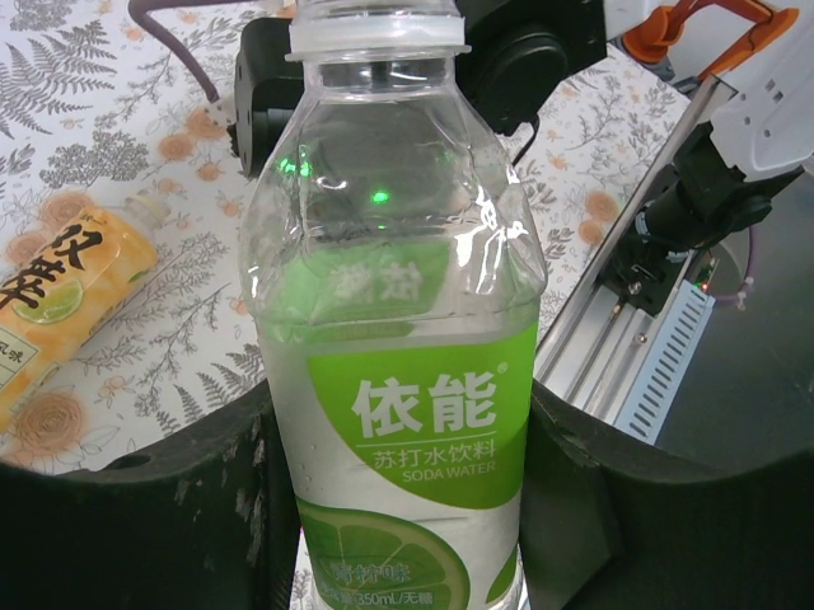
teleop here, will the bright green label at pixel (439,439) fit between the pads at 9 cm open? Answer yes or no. yes
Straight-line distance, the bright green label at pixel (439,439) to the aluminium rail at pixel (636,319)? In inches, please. I'd say 17.8 in.
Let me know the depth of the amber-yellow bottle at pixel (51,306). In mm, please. 319 mm, roughly.
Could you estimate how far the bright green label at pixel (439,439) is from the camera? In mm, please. It's about 92 mm away.
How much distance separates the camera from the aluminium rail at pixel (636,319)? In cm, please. The aluminium rail at pixel (636,319) sits about 48.7 cm away.
